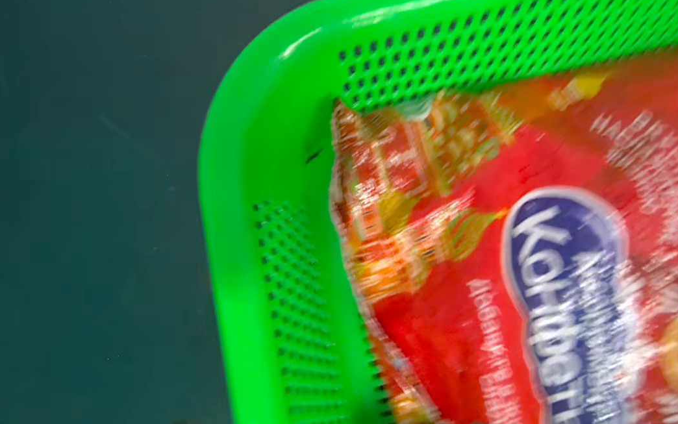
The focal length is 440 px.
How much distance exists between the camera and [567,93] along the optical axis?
0.730ft

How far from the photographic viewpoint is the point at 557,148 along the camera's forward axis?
0.210 meters

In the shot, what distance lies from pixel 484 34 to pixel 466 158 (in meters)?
0.053

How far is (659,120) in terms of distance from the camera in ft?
0.702

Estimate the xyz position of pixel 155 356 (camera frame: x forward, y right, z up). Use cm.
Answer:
(26.8, -11.3, -8.3)

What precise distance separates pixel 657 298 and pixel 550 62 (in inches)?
4.56

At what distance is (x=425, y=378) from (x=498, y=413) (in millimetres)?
33

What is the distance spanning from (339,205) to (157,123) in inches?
5.93

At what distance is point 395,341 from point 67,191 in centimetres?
23.1

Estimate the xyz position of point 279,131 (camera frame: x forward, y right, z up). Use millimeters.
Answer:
(200, -27, 35)

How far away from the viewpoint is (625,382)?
0.192m

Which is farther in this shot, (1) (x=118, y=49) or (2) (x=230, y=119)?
(1) (x=118, y=49)

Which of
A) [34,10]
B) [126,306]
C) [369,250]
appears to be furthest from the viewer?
[34,10]

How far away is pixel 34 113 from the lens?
295mm

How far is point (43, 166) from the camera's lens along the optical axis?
0.951ft

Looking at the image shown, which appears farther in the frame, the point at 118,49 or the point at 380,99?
the point at 118,49

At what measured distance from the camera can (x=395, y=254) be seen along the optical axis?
0.673 feet

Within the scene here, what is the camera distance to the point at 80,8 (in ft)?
0.995

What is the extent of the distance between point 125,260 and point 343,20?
198 mm

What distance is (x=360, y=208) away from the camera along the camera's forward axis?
0.208 metres

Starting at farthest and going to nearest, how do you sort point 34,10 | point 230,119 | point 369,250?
point 34,10 → point 369,250 → point 230,119

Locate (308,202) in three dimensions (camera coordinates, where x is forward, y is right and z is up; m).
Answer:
(0.245, -0.017, 0.005)

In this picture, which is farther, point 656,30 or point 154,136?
point 154,136
